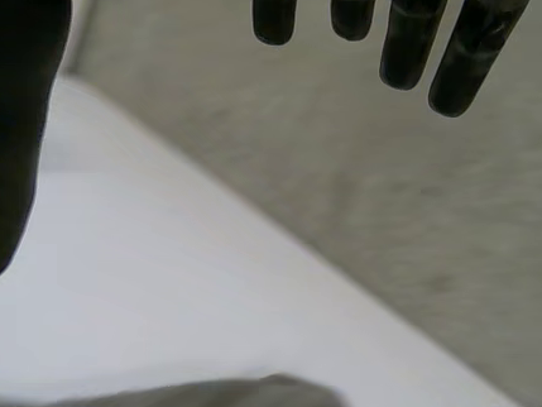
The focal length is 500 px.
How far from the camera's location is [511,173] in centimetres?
61.1

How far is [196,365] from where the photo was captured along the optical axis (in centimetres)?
47.8

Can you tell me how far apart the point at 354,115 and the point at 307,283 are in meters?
0.24

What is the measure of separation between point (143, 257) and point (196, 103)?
356 mm

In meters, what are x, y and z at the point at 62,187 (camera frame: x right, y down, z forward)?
(-0.253, -0.019, 0.597)

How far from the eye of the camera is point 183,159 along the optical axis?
2.751 ft

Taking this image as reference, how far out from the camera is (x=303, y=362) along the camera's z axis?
0.54 meters

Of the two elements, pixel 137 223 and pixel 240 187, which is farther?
pixel 240 187

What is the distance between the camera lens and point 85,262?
52.0 centimetres

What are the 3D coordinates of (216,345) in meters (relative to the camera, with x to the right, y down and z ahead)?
(-0.056, 0.147, 0.508)

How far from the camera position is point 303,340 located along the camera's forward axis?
0.57 m

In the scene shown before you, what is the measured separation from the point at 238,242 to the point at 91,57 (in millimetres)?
528

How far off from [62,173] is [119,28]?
0.40 meters

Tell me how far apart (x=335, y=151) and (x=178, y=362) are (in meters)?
0.38

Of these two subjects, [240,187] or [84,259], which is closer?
[84,259]

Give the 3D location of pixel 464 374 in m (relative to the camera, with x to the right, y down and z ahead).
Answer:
(0.247, 0.219, 0.634)

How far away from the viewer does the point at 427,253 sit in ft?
2.19

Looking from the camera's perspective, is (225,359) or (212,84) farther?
(212,84)

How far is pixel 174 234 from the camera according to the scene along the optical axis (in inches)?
24.35

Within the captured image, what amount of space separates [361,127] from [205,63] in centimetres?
29.0

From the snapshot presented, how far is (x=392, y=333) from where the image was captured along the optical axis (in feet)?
2.12
